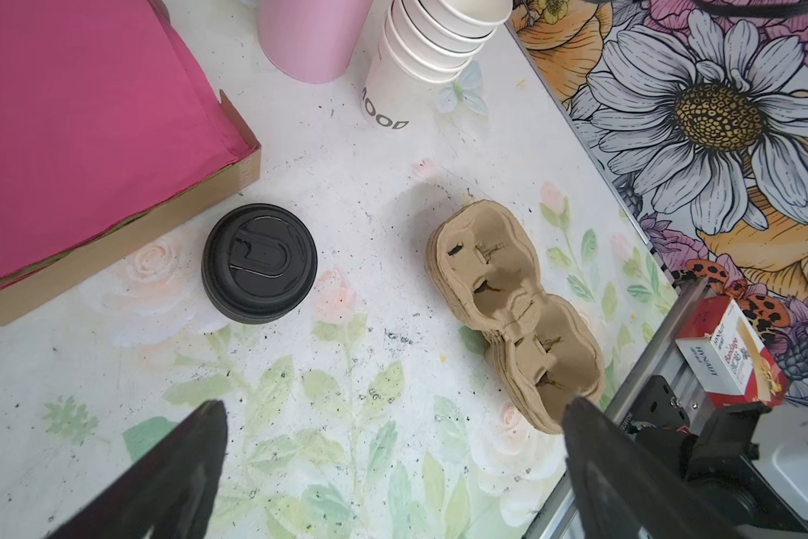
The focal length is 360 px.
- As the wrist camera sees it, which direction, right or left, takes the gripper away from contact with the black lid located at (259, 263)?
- right
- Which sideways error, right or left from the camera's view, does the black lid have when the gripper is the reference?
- left
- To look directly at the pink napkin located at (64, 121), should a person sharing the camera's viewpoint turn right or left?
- left
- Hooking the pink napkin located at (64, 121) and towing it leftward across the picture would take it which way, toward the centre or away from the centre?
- away from the centre
